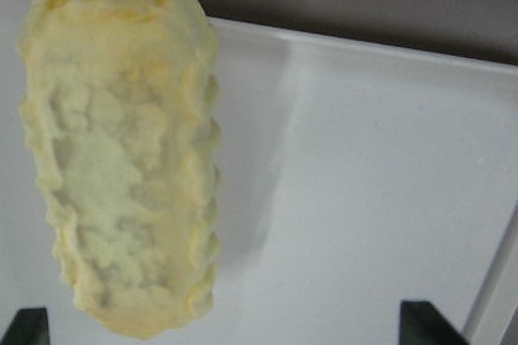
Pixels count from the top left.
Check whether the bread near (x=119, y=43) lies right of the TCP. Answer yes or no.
No.
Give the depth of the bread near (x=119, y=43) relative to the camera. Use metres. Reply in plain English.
Maybe 0.174m.
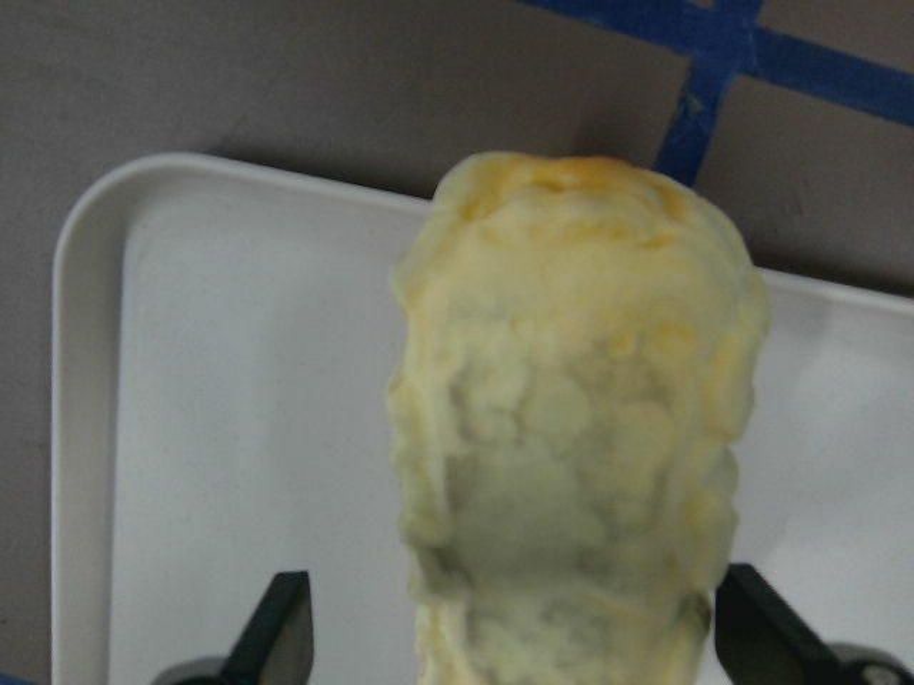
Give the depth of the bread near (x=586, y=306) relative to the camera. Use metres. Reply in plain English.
Maybe 0.108m.
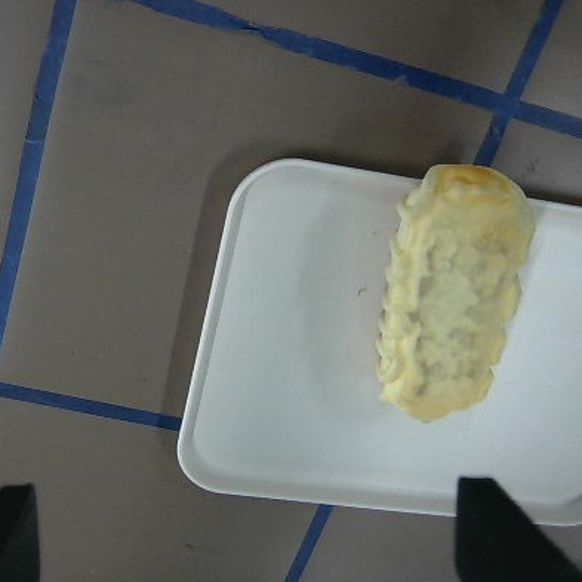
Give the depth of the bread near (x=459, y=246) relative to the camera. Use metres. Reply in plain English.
Maybe 0.339m.
